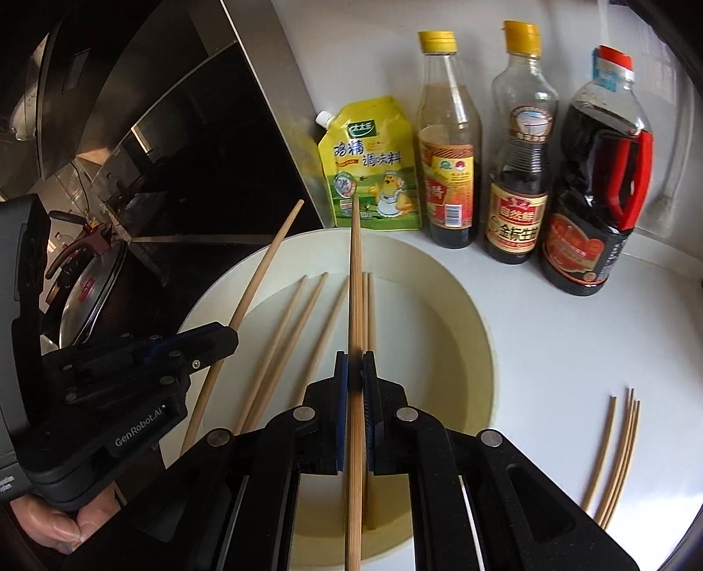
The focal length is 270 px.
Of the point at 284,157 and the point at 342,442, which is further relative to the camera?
the point at 284,157

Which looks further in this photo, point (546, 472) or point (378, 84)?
point (378, 84)

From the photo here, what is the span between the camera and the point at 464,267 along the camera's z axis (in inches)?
11.51

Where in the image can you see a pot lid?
(92, 289)

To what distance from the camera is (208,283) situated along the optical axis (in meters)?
0.403

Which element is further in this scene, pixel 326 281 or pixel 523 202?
pixel 326 281

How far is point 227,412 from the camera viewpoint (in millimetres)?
233

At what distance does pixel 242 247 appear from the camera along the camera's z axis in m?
0.435

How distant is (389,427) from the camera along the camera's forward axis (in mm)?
76

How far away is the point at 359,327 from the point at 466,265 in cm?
20.9

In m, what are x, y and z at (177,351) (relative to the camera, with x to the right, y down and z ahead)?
(-0.091, 0.027, 0.116)

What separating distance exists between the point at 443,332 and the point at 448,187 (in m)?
0.140

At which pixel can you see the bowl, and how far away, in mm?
(465,307), 187 mm

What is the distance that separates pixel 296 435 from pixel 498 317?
242 mm

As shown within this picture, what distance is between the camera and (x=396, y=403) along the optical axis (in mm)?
86

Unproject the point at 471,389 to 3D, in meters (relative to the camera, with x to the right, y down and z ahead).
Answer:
(0.091, 0.069, 0.185)

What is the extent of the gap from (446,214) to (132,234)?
1.055 m

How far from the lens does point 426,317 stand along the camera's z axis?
0.788 feet

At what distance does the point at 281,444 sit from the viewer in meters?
0.064
